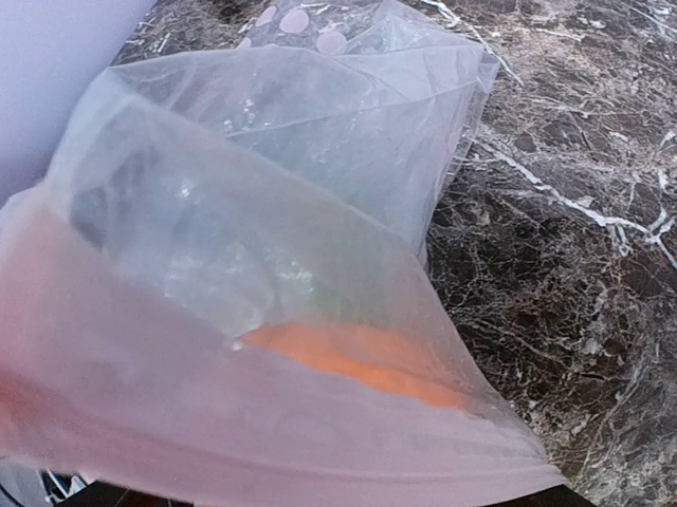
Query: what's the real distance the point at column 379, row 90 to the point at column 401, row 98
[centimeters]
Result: 1.9 cm
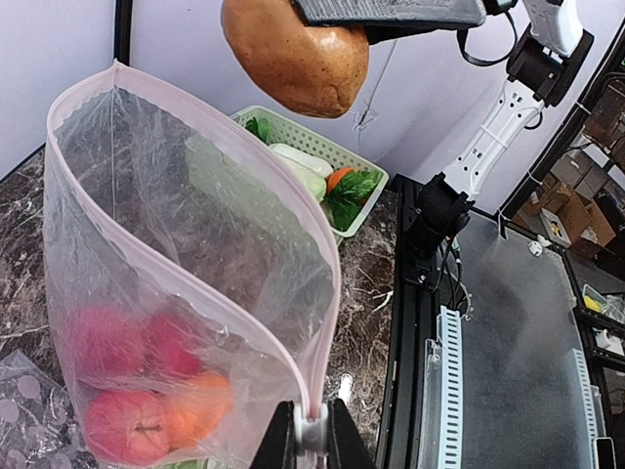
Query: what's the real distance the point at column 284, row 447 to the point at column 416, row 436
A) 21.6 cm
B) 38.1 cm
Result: B)
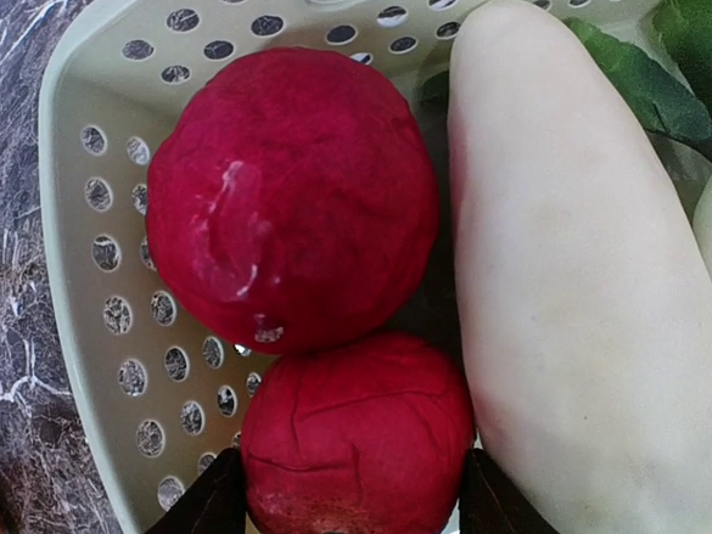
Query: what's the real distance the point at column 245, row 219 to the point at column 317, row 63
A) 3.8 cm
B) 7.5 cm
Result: A)
